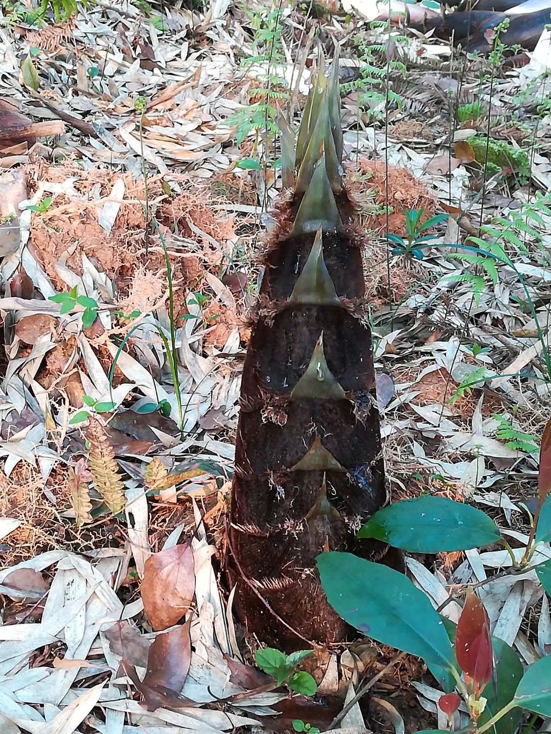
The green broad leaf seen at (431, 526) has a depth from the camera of 0.663 m.
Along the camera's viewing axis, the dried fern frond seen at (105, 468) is 0.763 m out.
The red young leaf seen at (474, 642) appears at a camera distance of 0.564 m.
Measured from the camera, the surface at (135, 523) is 0.825 m away.
